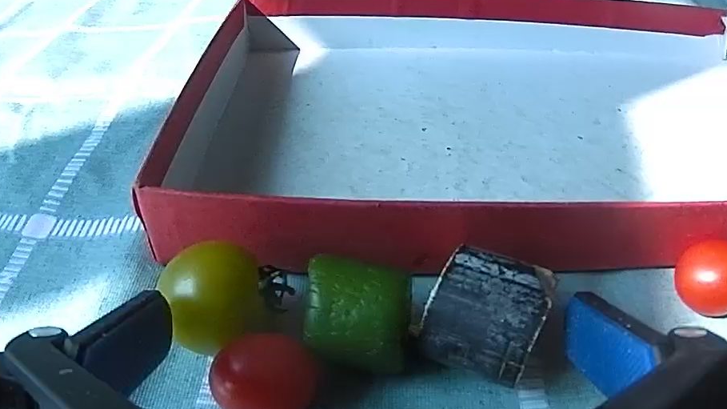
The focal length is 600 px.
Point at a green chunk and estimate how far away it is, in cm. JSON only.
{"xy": [356, 306], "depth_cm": 15.2}
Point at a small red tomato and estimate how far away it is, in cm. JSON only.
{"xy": [263, 378], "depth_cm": 13.9}
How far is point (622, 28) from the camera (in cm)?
33.9
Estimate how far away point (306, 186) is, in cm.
23.5
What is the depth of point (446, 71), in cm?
31.7
